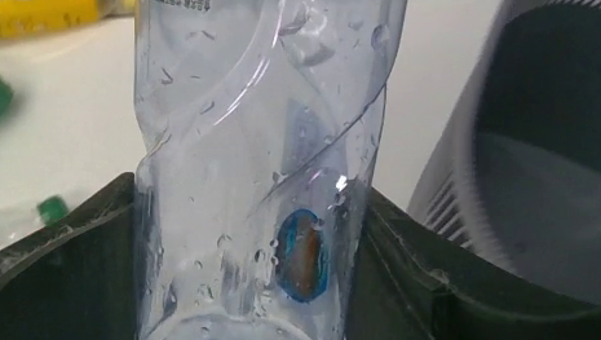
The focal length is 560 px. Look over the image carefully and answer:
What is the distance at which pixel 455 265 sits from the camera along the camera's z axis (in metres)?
0.088

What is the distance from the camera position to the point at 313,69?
102 millimetres

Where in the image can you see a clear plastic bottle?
(264,25)

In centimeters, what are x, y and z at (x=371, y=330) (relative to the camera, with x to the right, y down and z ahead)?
(1.3, 2.9, 10.7)

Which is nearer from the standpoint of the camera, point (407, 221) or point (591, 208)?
point (407, 221)

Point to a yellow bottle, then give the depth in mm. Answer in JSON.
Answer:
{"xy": [5, 1], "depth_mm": 514}

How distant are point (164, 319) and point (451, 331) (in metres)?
0.066

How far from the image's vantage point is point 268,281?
10.9 centimetres

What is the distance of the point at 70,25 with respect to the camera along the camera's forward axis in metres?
0.558

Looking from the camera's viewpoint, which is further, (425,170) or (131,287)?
(425,170)

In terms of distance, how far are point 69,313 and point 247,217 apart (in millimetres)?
38

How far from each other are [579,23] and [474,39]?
0.699 ft

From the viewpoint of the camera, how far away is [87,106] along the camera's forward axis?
54.4 cm

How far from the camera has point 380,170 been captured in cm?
53.8

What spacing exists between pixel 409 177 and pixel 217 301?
44.3 cm

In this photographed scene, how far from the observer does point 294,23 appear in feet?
0.325

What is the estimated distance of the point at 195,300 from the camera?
11.1 cm

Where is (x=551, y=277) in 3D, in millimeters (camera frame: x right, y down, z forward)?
(214, 91, 510)

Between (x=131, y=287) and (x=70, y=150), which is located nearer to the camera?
(x=131, y=287)
